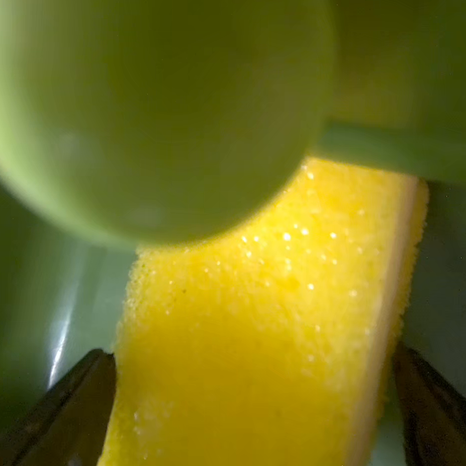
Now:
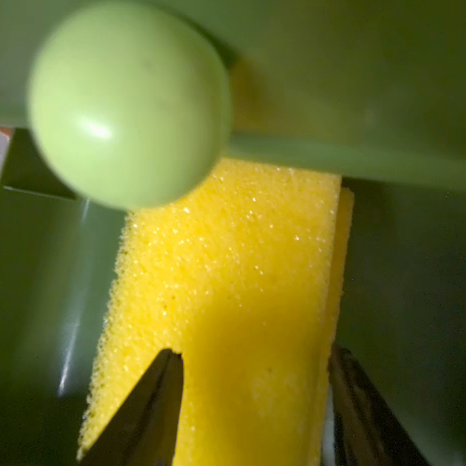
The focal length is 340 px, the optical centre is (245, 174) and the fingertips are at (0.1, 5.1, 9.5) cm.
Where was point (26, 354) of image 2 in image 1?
[8, 356]
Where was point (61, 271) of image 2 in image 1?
[47, 265]
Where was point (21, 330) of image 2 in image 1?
[2, 330]
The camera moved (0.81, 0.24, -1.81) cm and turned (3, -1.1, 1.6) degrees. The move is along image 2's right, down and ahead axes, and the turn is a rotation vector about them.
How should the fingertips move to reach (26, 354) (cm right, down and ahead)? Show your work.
Match in image 1: (8, 356)
Lens distortion: small
Without the rotation = (8, 356) rotated by (-3, 1.1, -1.6) degrees = (16, 384)
Parallax in y = 384 − 354 = 30 px
Pixels from centre = 384 − 174 = 210 px
Depth = (focal length × move down − pixels from centre × move ahead) / parallax = (340 × 0.24 − 210 × (-1.81)) / 30 = (81.6 − (-380.1)) / 30 = 461.7 / 30 = 15.4 cm
Right of the camera ≈ -10.0 cm
Down from the camera ≈ 7.7 cm
From the fingertips = (right, down, depth) − fingertips = (-10.0, 7.7, 15.4) − (0.1, 5.1, 9.5) = (-10.1, 2.6, 5.9) cm
Would the fingertips close on that exact spot? no
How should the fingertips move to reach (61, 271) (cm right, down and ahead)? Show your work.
Match in image 1: (47, 265)
Lens distortion: small
Without the rotation = (47, 265) rotated by (-3, 1.1, -1.6) degrees = (55, 289)
Parallax in y = 289 − 271 = 18 px
Pixels from centre = 289 − 174 = 115 px
Depth = (focal length × move down − pixels from centre × move ahead) / parallax = (340 × 0.24 − 115 × (-1.81)) / 18 = (81.6 − (-208.15)) / 18 = 289.75 / 18 = 16.1 cm
Right of the camera ≈ -8.8 cm
Down from the camera ≈ 4.3 cm
From the fingertips = (right, down, depth) − fingertips = (-8.8, 4.3, 16.1) − (0.1, 5.1, 9.5) = (-8.9, -0.8, 6.6) cm
Would the fingertips close on that exact spot? no
